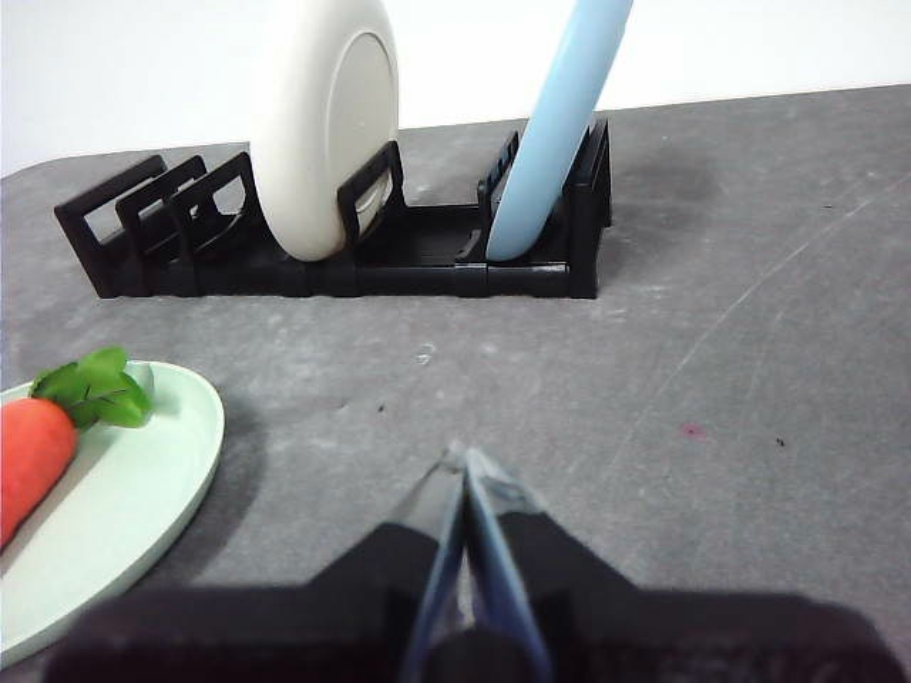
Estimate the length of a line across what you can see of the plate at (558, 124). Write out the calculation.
True size: about 2.9 cm
Edge pixels: (531, 118), (583, 139)
Apparent size = sqrt((583 - 531)^2 + (139 - 118)^2) = 56 px
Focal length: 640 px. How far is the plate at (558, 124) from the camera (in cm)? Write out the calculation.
Distance = focal length * true size / apparent size = 640 * 2.9 / 56 = 33.1 cm
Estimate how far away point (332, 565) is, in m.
0.084
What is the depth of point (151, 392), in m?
0.364
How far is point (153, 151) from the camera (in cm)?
89.0
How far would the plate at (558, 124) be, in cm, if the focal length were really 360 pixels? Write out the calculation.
Distance = focal length * true size / apparent size = 360 * 2.9 / 56 = 18.6 cm
